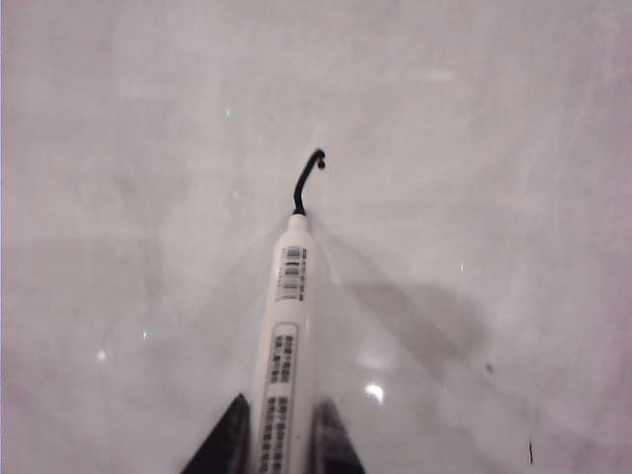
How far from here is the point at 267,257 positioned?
0.175 metres

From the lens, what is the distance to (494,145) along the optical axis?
0.481ft

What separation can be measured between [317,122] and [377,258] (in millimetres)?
53

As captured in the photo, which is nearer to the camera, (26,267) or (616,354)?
(616,354)

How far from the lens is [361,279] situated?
0.170 metres

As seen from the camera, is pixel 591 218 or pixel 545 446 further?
pixel 545 446

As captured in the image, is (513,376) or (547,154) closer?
(547,154)

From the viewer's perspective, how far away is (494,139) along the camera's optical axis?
0.146m

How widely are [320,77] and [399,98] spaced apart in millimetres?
27

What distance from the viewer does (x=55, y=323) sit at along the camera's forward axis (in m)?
0.207

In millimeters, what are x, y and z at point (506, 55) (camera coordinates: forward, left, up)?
(139, -57, 55)

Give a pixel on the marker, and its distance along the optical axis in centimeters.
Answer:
(284, 346), 11.4 centimeters

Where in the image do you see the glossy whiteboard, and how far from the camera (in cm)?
(474,118), 14.6 cm

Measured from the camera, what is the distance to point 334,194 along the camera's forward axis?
0.162 m

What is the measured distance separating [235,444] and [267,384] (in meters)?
0.022

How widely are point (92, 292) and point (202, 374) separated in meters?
0.060

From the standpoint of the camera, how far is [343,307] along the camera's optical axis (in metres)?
0.175

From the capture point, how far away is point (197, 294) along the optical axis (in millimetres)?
186

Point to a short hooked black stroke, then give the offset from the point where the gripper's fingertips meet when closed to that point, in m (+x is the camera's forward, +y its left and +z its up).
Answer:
(302, 179), offset (0.067, -0.002, 0.058)

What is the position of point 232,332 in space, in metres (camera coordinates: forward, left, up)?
(0.189, 0.037, -0.041)
